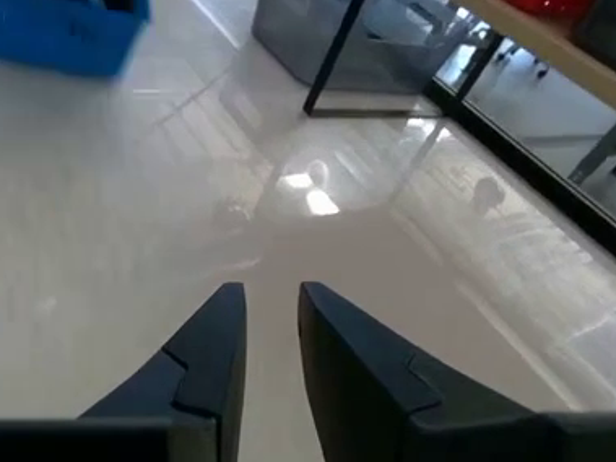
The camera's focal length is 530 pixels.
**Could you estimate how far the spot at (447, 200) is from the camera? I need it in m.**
Estimated at 0.445 metres.

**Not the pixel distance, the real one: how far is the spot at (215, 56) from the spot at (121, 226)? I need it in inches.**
Best guess: 10.0 inches.

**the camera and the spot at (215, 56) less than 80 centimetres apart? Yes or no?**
Yes

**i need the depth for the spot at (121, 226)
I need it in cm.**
About 27.9 centimetres.

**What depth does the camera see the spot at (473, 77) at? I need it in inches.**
Its depth is about 21.6 inches.

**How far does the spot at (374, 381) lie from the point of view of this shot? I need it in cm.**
Close to 7.1 centimetres.

